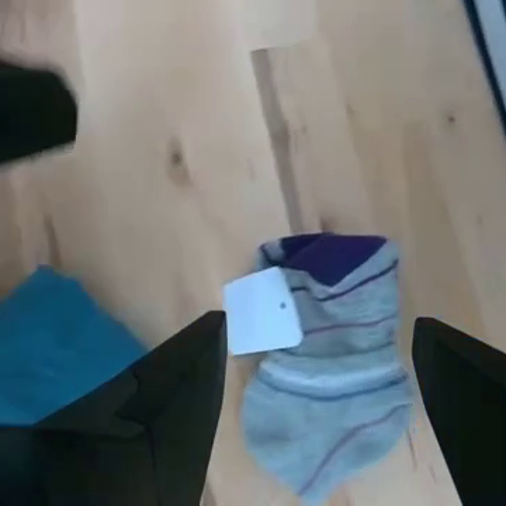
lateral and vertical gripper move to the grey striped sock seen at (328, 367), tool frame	right by 0.010 m and down by 0.059 m
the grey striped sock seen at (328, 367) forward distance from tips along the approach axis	0.073 m
